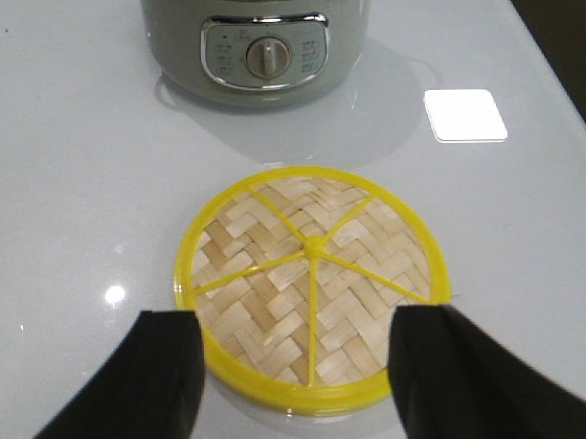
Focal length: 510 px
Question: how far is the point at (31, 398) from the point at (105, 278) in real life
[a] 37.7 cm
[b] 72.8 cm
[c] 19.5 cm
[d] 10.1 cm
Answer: d

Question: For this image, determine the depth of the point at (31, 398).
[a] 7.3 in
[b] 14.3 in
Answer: b

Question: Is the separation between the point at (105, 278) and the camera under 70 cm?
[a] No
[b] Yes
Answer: b

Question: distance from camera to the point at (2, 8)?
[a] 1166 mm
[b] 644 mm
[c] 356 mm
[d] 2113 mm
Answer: b

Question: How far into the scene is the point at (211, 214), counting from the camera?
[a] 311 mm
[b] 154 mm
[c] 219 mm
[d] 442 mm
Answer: d

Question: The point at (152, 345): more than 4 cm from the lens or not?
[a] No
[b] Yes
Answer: b

